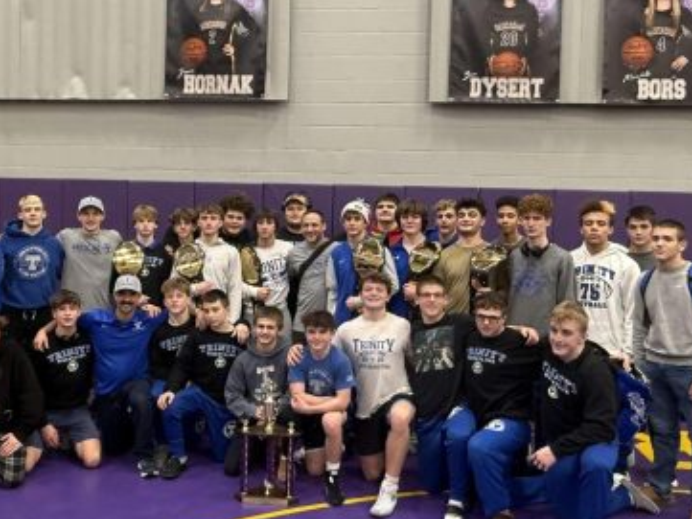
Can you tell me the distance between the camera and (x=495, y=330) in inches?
186

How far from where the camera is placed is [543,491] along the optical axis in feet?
15.6

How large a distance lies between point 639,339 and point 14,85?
582 centimetres

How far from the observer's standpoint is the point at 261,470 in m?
5.35

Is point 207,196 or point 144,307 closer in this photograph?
point 144,307

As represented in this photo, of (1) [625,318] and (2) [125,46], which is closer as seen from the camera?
(1) [625,318]

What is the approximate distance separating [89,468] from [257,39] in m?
3.93

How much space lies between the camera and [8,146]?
7581mm

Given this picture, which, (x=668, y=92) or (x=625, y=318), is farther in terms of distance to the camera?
(x=668, y=92)

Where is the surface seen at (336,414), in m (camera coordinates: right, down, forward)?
(-0.06, 0.93, 4.97)

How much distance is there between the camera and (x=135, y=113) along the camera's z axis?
7470 mm

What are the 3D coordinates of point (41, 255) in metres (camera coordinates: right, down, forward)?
(-2.27, -0.03, 6.04)

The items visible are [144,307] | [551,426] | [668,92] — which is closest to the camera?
[551,426]

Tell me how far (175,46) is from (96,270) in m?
2.37

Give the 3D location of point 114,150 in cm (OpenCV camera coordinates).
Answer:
(-215, -101, 750)

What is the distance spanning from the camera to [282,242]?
6.15 m

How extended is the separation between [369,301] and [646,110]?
11.4 ft

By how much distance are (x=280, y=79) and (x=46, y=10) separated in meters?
2.28

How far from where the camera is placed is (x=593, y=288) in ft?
16.7

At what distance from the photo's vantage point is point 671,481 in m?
4.98

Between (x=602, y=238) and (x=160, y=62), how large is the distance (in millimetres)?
4316

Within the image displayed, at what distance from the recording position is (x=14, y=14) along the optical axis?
24.4 feet

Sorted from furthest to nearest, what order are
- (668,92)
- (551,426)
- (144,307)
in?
(668,92)
(144,307)
(551,426)
